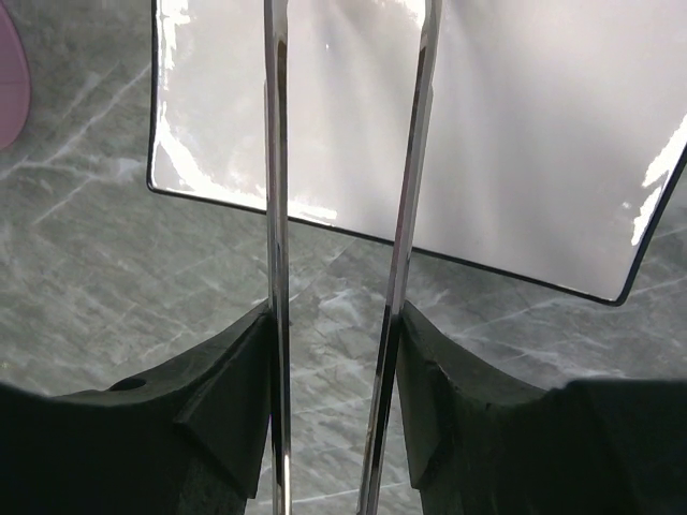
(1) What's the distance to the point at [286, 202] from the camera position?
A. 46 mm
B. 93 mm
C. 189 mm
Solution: C.
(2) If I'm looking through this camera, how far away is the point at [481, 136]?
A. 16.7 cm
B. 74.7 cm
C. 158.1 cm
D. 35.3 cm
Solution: A.
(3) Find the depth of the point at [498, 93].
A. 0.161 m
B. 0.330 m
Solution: A.
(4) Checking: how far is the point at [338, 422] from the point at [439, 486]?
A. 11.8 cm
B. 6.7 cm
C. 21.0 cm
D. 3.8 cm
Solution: C.
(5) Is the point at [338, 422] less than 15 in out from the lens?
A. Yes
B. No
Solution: A.
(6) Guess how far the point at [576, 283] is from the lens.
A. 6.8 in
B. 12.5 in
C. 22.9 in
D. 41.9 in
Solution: A.
